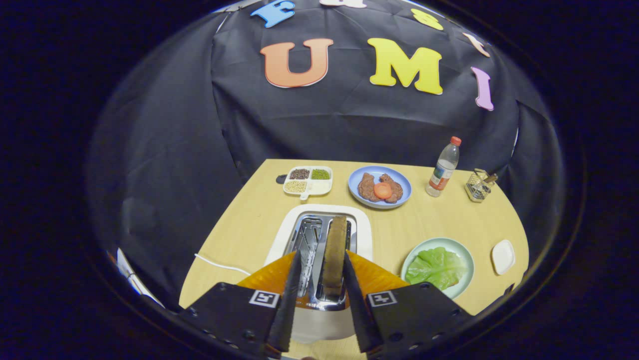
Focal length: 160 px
Compared to the bench located at <249, 220>, how much farther from the lens is the blue plate located at <379, 186> (centimetres)? Round it. Write numbers in words.
Seven centimetres
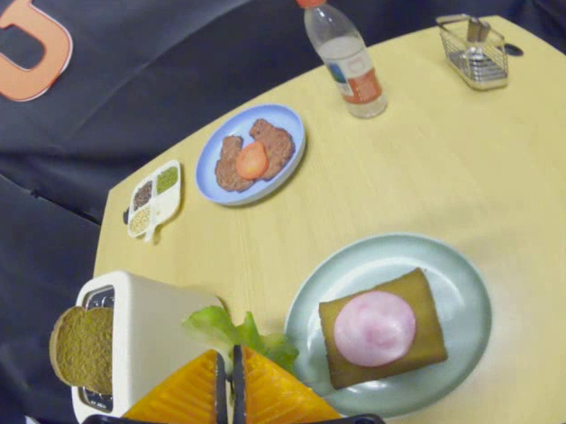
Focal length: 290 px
Compared to the white toaster located at <147, 335>, how much farther from the lens is the plastic bottle located at <345, 56> (centimetres)? Round it. Write numbers in words.
Nine centimetres
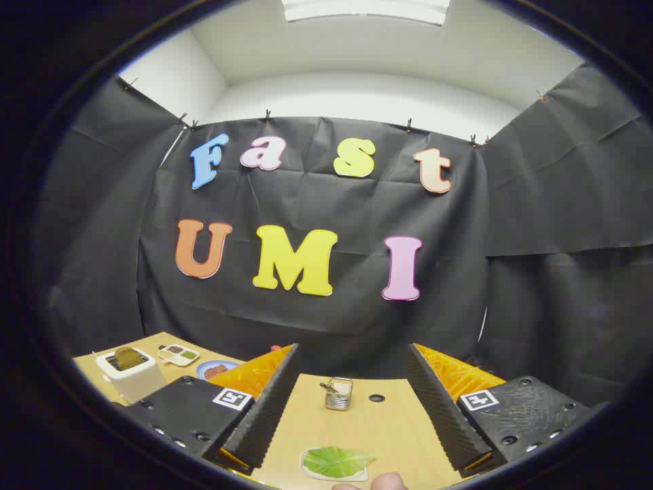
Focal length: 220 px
Compared to the blue plate located at <216, 369>, how much farther from the lens is the point at <266, 123> (centimetres)? Round it. Write numbers in words.
Forty-four centimetres
